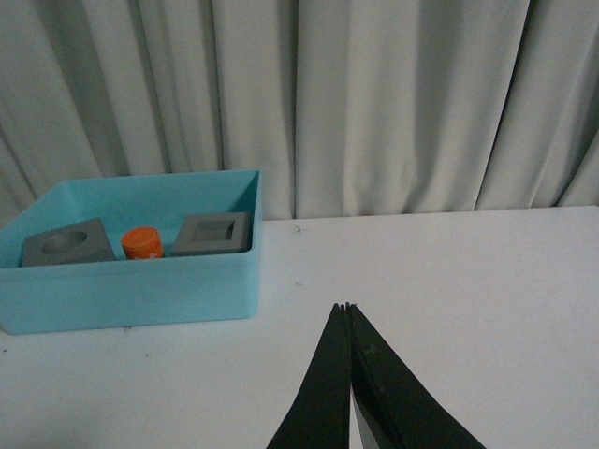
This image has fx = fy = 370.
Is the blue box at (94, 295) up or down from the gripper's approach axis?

Down.

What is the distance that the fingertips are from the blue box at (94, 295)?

395 mm.

